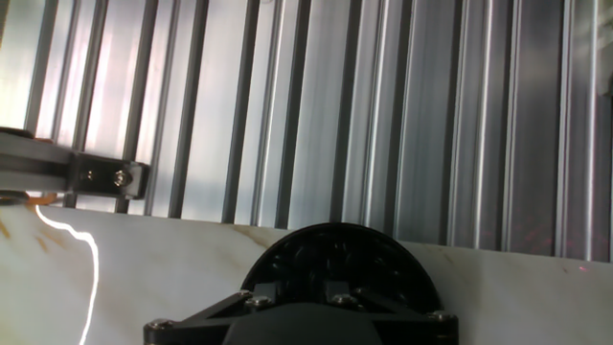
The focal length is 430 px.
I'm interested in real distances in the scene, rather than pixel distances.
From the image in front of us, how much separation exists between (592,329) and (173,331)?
30.9 centimetres

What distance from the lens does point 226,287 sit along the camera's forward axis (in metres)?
0.312

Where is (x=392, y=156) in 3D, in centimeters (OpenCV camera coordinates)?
(6.2, -0.9, 32.5)

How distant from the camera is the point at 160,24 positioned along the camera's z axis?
340 millimetres

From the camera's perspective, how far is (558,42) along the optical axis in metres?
0.333

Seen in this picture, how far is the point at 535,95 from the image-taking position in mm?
329

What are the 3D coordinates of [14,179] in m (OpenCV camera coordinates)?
(-0.164, 0.006, 0.242)

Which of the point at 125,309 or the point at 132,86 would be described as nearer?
the point at 125,309

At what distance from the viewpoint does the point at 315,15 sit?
1.112 ft

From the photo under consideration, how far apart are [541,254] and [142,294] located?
290mm

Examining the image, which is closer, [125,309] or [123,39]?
[125,309]

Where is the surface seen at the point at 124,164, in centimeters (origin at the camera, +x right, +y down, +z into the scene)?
(-13.4, -0.3, 31.5)

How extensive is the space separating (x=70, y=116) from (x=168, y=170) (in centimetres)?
8.6

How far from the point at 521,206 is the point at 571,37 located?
0.136 metres

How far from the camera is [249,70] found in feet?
1.099

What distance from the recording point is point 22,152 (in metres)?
0.246

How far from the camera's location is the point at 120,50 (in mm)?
337

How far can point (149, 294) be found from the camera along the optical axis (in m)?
0.313

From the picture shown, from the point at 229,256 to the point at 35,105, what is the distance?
189mm

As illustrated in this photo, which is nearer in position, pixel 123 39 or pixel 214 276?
pixel 214 276
